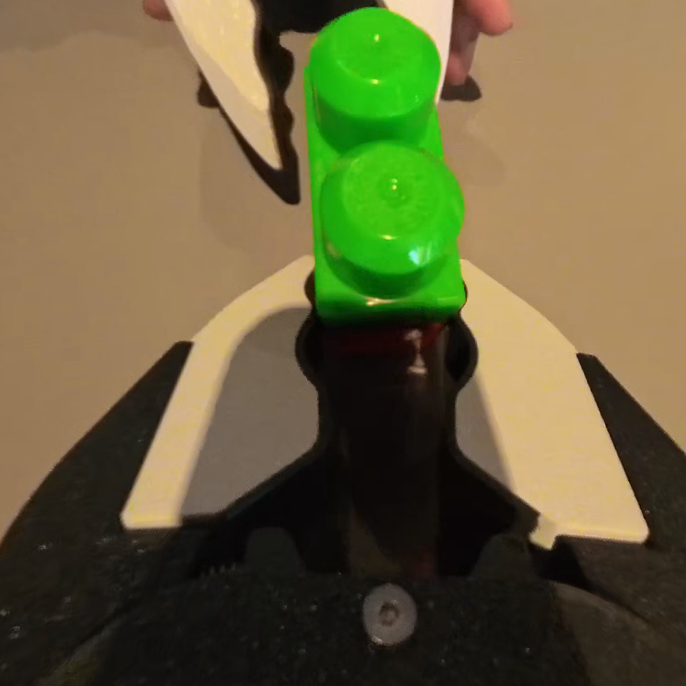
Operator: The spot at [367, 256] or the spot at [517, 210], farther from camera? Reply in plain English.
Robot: The spot at [517, 210] is farther.
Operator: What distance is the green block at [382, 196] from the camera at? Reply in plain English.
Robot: The depth is 3.0 inches.
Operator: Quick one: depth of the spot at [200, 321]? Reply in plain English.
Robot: Its depth is about 6.8 inches.
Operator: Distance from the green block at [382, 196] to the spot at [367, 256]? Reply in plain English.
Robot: roughly 0.4 inches
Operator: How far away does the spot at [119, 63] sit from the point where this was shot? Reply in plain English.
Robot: 8.2 inches from the camera.
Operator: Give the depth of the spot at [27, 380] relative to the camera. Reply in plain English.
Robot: 6.9 inches, roughly.
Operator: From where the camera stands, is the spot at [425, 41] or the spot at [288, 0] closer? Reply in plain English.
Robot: The spot at [425, 41] is in front.
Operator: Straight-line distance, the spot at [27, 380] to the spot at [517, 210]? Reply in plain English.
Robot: The distance is about 7.4 inches.
